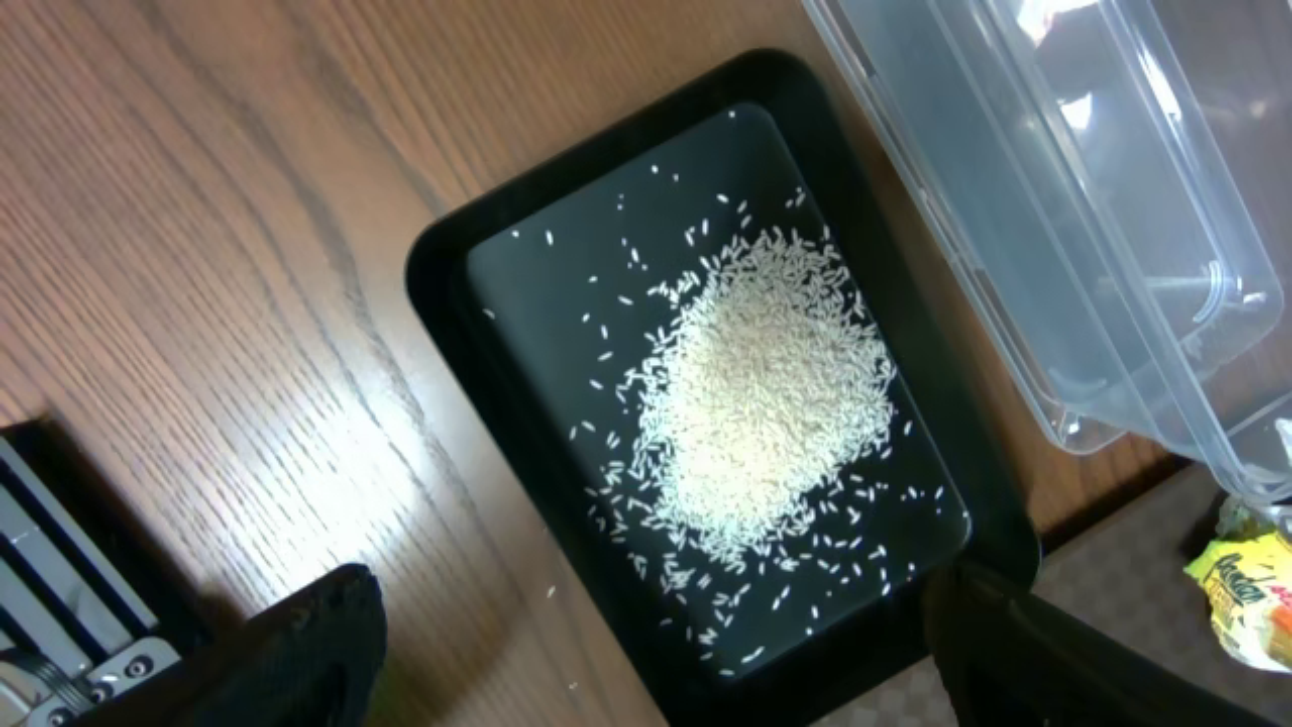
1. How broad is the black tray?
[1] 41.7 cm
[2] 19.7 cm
[2] 19.7 cm
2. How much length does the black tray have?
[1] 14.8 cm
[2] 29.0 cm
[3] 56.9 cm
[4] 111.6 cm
[2] 29.0 cm
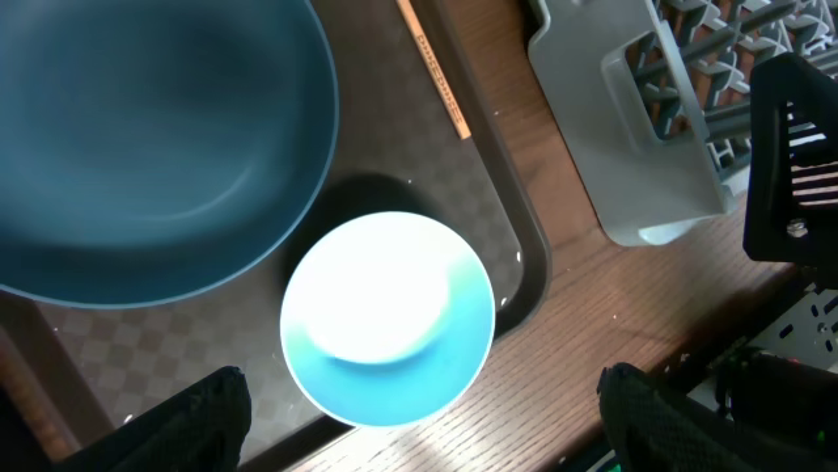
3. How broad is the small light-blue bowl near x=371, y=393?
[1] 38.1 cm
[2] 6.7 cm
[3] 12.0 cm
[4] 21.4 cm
[3] 12.0 cm
